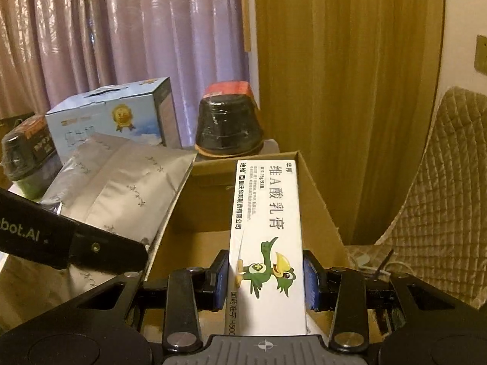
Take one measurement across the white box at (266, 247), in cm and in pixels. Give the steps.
Actual size ≈ 3.4 cm
Edges: (230, 247), (301, 247)
Size in the image = 301 - 230 = 71 px
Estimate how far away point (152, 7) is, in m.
1.11
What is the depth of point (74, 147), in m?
0.51
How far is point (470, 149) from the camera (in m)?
0.50
